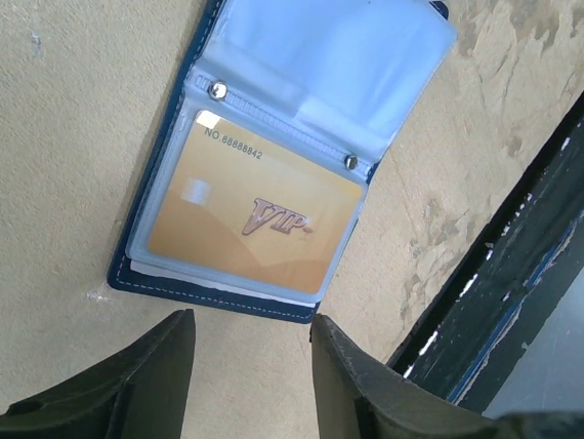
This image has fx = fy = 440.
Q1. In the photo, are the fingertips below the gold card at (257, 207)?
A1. Yes.

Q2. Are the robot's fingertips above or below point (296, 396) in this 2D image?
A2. In the 2D image, the robot's fingertips are above point (296, 396).

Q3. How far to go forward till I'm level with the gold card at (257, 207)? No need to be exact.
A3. 48 mm along the approach axis.

